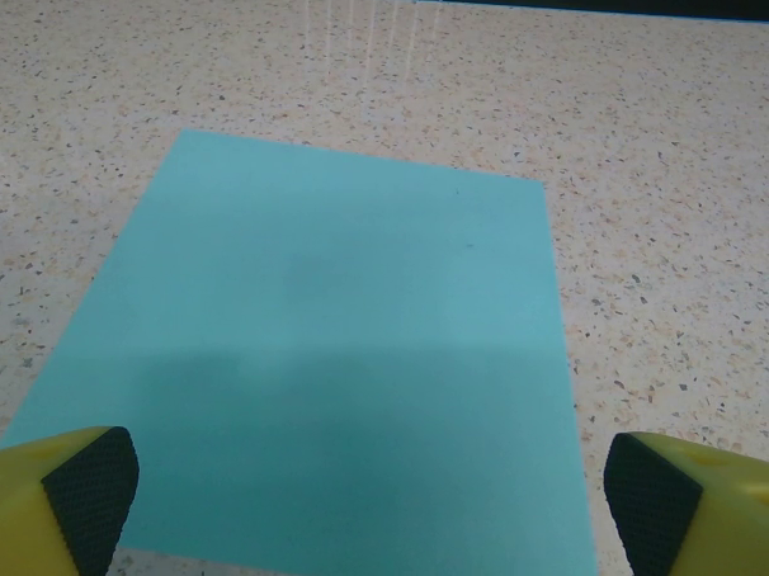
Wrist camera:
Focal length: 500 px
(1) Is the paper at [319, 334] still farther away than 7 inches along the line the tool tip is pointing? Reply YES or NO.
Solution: NO
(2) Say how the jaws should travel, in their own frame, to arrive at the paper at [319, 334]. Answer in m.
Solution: Go 0.020 meters left, 0.035 meters down and 0.091 meters forward.
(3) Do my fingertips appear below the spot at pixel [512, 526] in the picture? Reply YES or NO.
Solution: NO.
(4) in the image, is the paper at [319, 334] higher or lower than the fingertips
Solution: In the image, the paper at [319, 334] appears higher than the fingertips.
